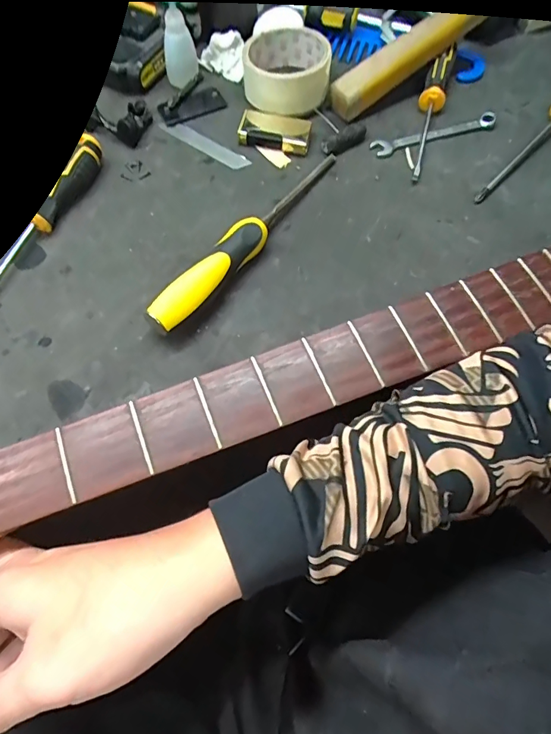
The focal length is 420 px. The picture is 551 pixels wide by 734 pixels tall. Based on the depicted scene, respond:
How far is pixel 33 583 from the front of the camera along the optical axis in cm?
20.6

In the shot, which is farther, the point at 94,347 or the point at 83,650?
the point at 94,347

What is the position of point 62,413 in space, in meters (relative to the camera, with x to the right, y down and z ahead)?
(-0.160, 0.035, 0.319)

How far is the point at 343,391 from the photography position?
28.3 cm

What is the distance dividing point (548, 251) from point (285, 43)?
0.35m

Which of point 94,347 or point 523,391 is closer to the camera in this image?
point 523,391

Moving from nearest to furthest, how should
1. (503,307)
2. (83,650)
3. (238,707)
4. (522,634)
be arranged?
(83,650) → (522,634) → (503,307) → (238,707)

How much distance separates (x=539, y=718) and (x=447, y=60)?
0.57 meters

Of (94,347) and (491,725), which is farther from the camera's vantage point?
(94,347)

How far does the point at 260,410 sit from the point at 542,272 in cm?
24.4

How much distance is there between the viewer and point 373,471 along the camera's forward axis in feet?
0.76

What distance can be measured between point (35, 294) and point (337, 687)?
1.258ft

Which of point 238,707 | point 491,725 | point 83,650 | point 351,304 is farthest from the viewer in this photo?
point 238,707

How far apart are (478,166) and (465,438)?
318 mm

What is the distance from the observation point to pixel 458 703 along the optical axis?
16.3 cm

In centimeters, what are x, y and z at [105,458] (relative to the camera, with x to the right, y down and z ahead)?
(-10.3, 5.5, 25.7)

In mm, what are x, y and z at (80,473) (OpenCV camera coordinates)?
(-116, 63, 253)

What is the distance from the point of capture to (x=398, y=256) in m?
0.38

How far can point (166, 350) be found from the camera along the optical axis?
0.34 metres

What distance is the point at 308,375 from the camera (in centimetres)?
28.5

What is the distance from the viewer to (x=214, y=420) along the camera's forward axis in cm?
27.0

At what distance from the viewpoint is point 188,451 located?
10.35 inches

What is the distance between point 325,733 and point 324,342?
0.873 ft
